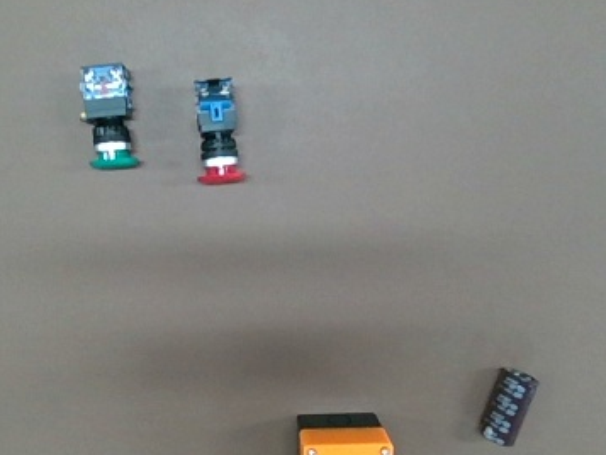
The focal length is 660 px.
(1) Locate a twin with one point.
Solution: (109, 117)
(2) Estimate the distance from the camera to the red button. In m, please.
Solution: 0.514 m
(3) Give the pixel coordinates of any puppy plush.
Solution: I don't see the puppy plush anywhere in the frame.
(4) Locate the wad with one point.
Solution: I'd need a view that shows the wad, and this one doesn't.
